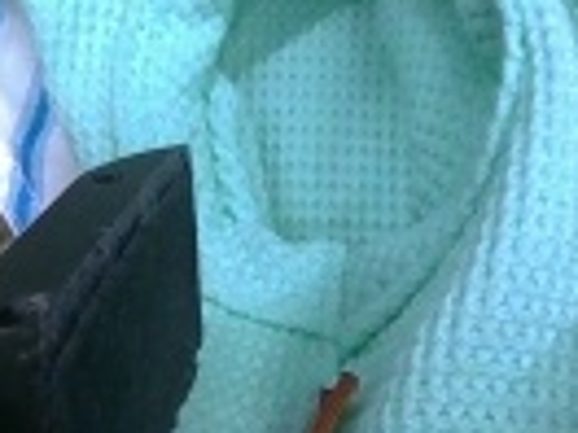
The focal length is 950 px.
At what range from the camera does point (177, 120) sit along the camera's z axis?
15.5cm

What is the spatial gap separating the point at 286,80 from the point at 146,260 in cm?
7.3

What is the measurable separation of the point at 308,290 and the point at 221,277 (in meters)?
0.014

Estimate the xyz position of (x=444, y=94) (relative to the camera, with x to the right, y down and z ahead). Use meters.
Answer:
(0.023, -0.018, 0.137)

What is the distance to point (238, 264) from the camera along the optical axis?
14.7 centimetres

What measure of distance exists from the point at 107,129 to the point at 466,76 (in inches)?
2.25

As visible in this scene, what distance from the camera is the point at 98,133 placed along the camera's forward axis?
154 millimetres

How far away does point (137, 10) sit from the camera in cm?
15.2

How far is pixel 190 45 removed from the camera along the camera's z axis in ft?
0.505

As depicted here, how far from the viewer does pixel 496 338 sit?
109 millimetres

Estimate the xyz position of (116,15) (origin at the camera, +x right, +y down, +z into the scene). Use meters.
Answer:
(-0.026, -0.032, 0.152)

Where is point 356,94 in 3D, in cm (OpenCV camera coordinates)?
(1.1, -2.0, 15.1)

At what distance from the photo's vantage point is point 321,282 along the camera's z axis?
143 mm

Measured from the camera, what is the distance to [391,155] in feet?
0.488

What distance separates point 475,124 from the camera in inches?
5.00

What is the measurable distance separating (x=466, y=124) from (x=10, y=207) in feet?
0.265
